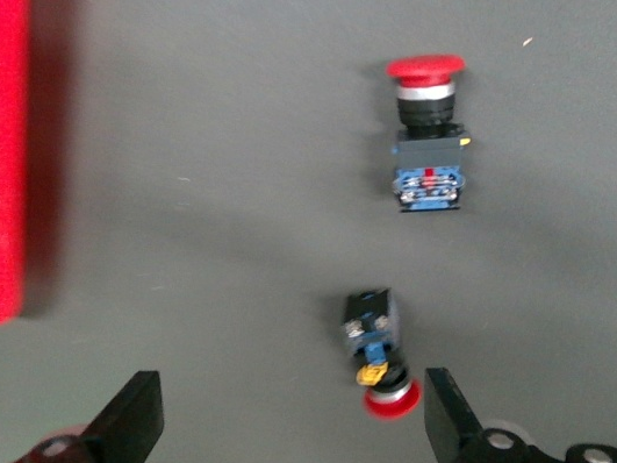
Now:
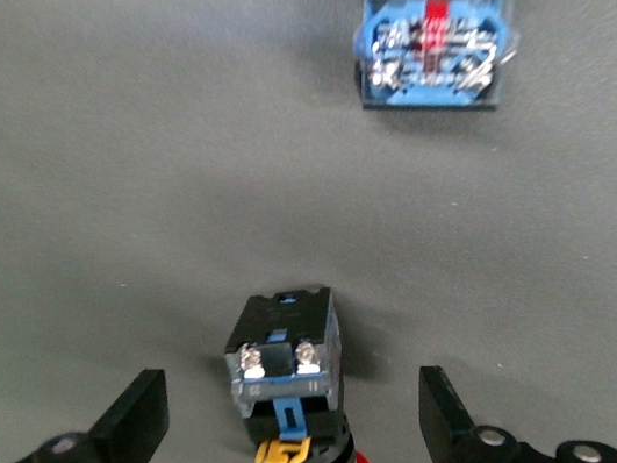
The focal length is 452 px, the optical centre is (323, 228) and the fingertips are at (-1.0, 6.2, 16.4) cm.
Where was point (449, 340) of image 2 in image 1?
[457, 311]
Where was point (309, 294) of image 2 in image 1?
[379, 293]
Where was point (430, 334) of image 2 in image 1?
[446, 309]
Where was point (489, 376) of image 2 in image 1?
[482, 330]
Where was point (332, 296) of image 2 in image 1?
[392, 291]
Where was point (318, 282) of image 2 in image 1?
[384, 284]
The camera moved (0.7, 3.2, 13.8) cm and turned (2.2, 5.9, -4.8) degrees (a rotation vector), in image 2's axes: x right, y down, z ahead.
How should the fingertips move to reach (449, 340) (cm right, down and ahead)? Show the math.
In image 1: (457, 311)
Lens distortion: small
Without the rotation = (457, 311) rotated by (-2.2, -5.9, 4.8) degrees = (401, 336)
Parallax in x = 401 - 449 = -48 px
Pixels from centre = 401 - 323 = 78 px
Depth = (focal length * move right - pixels from centre * move ahead) / parallax = (452 * 0.7 - 78 * 13.8) / (-48) = (316.4 - 1076.4) / (-48) = -760 / (-48) = 15.8 cm
Right of the camera = (x - centre x) * depth / focal length = (449 - 323) * 15.8 / 452 = 4.4 cm
Down from the camera = (y - centre y) * depth / focal length = (340 - 228) * 15.8 / 452 = 3.9 cm
Offset = (right, down, depth) - fingertips = (4.4, 3.9, 15.8) - (-1.0, 6.2, 16.4) = (5.4, -2.3, -0.6) cm
Is that point where the fingertips would close? no
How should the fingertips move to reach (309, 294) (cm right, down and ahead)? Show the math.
In image 1: (379, 293)
Lens distortion: small
Without the rotation = (379, 293) rotated by (-2.2, -5.9, 4.8) degrees = (326, 313)
Parallax in y = 313 - 294 = 19 px
Pixels from centre = 313 - 228 = 85 px
Depth = (focal length * move down - pixels from centre * move ahead) / parallax = (452 * 3.2 - 85 * 13.8) / 19 = (1446.4 - 1173) / 19 = 273.4 / 19 = 14.4 cm
Right of the camera = (x - centre x) * depth / focal length = (309 - 323) * 14.4 / 452 = -0.4 cm
Down from the camera = (y - centre y) * depth / focal length = (294 - 228) * 14.4 / 452 = 2.1 cm
Offset = (right, down, depth) - fingertips = (-0.4, 2.1, 14.4) - (-1.0, 6.2, 16.4) = (0.6, -4.1, -2.0) cm
Is that point where the fingertips would close? no
